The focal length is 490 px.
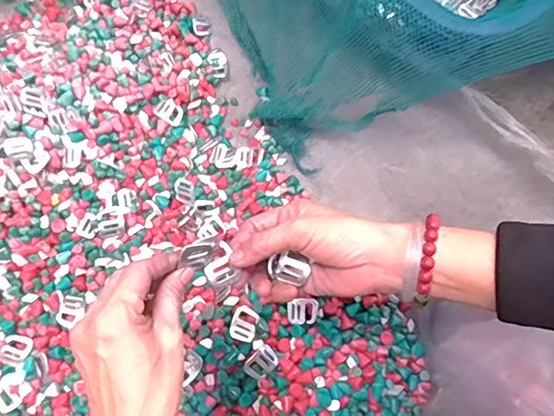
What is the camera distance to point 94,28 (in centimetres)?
59.8

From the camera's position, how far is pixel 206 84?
61.6 cm

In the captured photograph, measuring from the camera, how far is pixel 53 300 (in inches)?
20.54

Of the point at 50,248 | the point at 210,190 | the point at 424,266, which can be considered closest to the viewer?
the point at 424,266

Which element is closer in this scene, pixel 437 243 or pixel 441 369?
pixel 437 243

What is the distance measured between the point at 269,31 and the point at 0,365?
1.525ft

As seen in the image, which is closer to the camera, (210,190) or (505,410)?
(505,410)

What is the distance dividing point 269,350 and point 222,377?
0.052 metres

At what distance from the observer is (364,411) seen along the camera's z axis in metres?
0.499

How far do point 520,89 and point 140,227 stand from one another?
49.3 centimetres

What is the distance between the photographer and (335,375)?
0.503 metres

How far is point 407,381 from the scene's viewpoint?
0.513 metres

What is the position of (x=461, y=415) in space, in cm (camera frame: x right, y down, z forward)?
(16.5, 18.5, 44.2)

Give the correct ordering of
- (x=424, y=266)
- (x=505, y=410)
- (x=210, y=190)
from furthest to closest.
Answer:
(x=210, y=190) → (x=505, y=410) → (x=424, y=266)

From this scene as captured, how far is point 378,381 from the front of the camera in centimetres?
50.4

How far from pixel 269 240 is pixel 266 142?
0.264 metres

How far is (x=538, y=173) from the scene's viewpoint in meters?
0.551

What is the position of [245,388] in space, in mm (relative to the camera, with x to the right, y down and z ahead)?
(-31, 178, 487)

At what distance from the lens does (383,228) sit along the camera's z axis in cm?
34.5

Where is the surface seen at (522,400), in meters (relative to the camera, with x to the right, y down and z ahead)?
(0.226, 0.178, 0.456)

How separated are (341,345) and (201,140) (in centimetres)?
28.7

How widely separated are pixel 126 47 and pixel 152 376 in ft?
1.439
